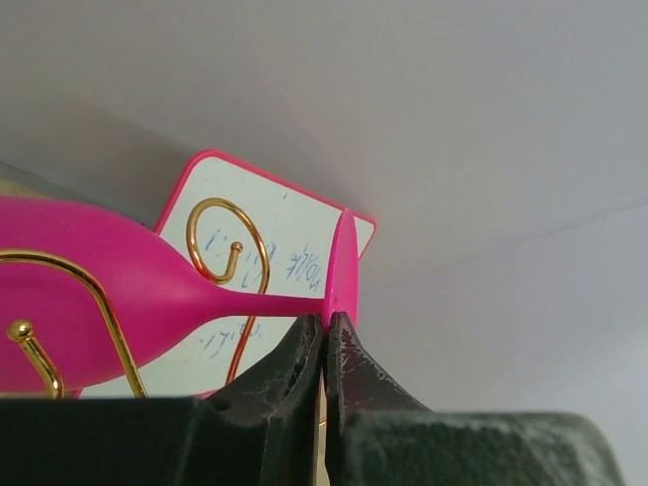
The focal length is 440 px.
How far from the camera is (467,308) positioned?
97.6 centimetres

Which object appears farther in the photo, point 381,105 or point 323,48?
point 381,105

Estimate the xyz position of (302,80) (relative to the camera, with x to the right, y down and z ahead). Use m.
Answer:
(-0.021, -0.160, 0.431)

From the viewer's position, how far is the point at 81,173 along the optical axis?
0.519 m

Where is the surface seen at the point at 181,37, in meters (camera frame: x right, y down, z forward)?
(-0.120, -0.173, 0.374)

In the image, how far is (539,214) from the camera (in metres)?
0.810

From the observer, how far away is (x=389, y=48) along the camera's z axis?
405 millimetres

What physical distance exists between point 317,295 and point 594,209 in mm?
587

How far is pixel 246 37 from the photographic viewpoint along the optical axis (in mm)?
381

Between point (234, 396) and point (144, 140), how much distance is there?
1.521ft

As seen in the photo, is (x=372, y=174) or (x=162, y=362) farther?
(x=372, y=174)

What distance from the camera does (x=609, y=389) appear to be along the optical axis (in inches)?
31.36

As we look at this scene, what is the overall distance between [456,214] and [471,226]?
0.080 m

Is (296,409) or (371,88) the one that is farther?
(371,88)

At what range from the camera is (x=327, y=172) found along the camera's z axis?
22.95 inches

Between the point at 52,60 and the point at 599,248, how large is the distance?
96.2 centimetres

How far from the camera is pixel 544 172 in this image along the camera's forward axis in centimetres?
66.5
